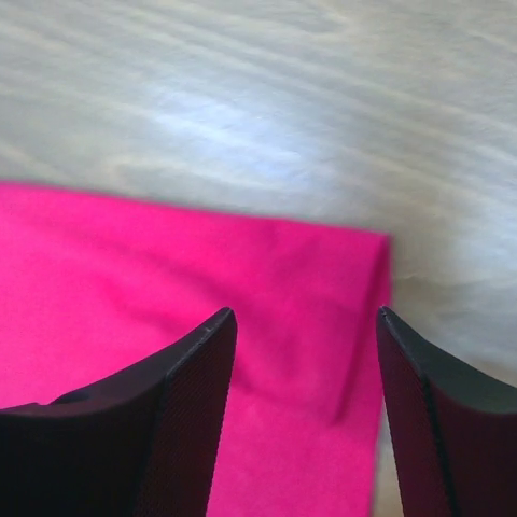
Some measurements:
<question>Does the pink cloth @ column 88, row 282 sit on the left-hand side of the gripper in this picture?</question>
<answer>yes</answer>
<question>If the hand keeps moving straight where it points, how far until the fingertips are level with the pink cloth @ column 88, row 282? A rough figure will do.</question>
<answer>2 inches</answer>
